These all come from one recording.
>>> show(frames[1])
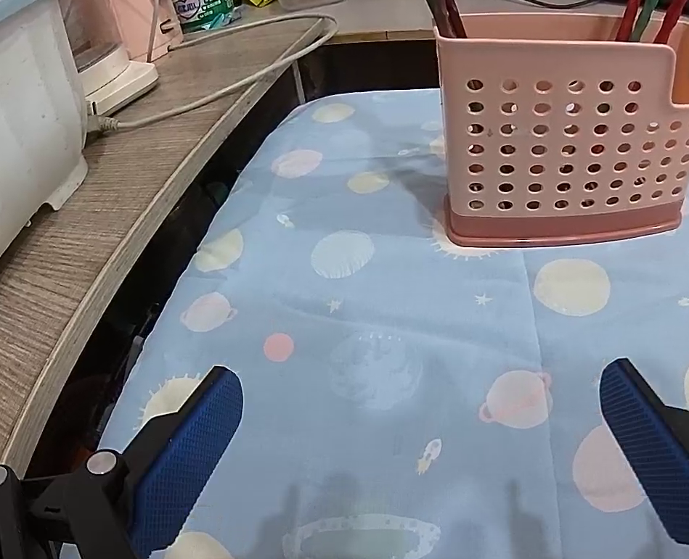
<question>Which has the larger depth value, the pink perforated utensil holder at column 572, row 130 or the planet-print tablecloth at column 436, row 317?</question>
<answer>The planet-print tablecloth</answer>
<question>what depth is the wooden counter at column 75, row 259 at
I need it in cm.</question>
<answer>27.3cm</answer>
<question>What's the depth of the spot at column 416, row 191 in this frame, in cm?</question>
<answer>35.0cm</answer>
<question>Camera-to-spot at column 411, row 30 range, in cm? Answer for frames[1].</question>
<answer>53.6cm</answer>
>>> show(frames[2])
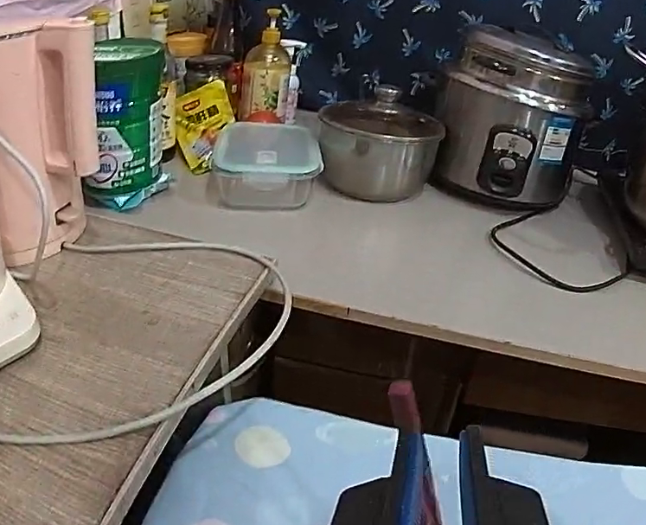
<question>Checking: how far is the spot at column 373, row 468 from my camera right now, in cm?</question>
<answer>41.9cm</answer>
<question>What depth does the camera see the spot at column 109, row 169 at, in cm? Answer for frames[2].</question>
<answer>65.1cm</answer>
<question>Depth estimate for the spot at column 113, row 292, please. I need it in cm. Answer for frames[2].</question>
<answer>49.1cm</answer>
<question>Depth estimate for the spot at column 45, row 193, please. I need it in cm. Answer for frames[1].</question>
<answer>30.1cm</answer>
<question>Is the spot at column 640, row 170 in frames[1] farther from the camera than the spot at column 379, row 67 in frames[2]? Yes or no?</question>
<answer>No</answer>
